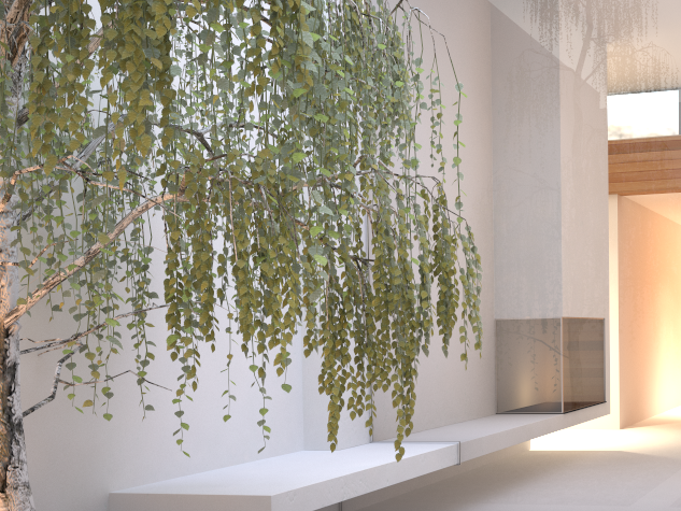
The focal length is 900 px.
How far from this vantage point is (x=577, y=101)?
4.42 metres

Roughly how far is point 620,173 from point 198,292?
2041mm

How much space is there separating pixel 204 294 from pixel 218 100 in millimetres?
480

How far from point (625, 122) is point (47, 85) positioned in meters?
2.87

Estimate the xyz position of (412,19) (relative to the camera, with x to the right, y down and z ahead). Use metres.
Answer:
(0.34, -1.19, 4.93)

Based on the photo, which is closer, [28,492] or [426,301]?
[426,301]

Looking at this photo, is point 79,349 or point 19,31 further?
point 79,349

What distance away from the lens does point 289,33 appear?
2205 mm

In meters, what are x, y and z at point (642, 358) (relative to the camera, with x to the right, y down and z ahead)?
(1.37, 0.47, 4.13)

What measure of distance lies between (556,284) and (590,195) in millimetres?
462

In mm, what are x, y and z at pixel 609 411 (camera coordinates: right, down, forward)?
(1230, 730, 4204)

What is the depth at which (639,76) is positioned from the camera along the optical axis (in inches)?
167

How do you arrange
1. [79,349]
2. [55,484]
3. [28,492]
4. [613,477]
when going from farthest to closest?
[613,477], [55,484], [79,349], [28,492]

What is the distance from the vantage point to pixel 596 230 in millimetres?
4311

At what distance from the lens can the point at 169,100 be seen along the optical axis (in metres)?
2.08

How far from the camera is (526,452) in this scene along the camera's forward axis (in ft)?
14.5

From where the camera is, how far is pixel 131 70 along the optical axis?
76.0 inches

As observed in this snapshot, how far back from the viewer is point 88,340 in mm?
3770

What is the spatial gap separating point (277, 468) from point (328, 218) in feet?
6.27

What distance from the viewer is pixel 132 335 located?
3.94 metres

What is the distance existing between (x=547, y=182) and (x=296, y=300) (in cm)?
242

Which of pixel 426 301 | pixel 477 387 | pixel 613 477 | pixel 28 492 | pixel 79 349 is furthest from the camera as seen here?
pixel 477 387

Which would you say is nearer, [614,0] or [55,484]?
[55,484]
